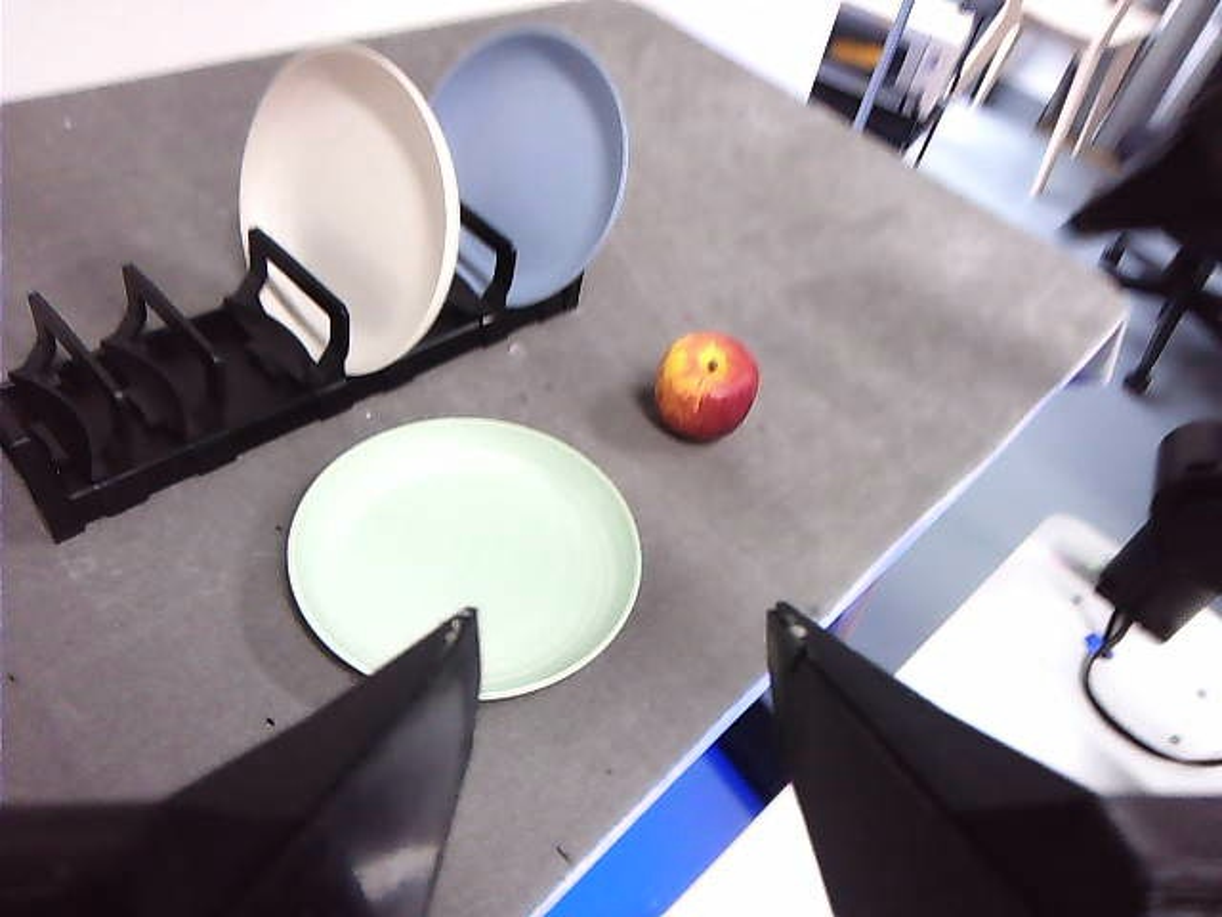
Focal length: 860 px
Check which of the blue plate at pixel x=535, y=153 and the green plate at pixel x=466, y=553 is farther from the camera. The blue plate, it's more distant.
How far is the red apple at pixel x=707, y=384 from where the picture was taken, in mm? The red apple at pixel x=707, y=384 sits about 595 mm away.
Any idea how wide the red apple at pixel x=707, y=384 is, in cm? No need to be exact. My estimate is 7 cm.
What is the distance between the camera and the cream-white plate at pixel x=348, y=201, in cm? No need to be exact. Looks like 59 cm.
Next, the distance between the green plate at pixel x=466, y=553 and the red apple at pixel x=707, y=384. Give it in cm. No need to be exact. About 20 cm apart.
